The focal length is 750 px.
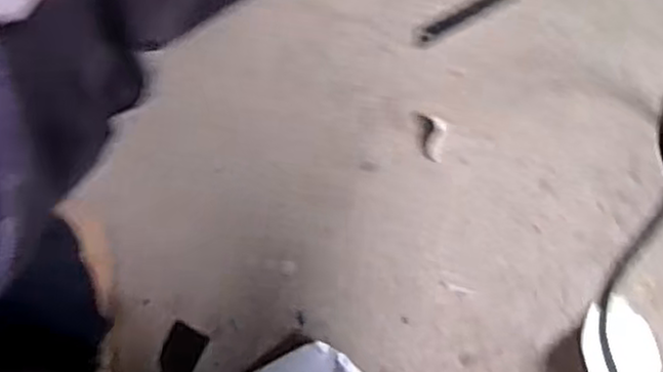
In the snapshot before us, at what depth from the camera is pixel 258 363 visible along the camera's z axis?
26.13 inches

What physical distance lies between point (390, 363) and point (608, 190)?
0.800 ft

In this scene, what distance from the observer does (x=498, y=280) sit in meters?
0.664

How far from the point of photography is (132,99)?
1.014ft

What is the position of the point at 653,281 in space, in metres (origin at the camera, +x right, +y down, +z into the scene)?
(0.277, 0.082, 0.656)

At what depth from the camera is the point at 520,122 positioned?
0.669 m

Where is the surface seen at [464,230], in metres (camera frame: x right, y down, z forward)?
(0.118, 0.039, 0.668)

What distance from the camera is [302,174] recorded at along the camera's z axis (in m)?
0.671

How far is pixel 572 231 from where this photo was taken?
2.176 feet

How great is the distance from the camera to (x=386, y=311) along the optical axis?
669 mm

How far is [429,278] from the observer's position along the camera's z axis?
26.34 inches

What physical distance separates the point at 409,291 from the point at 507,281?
0.086 metres

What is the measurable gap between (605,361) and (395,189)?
0.232 metres

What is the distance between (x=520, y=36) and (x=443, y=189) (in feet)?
0.494

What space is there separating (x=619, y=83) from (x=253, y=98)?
0.322 m

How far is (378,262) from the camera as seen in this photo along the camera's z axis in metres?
0.670

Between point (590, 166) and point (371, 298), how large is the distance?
225 mm

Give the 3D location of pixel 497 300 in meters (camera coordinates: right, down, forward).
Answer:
(0.146, 0.101, 0.664)
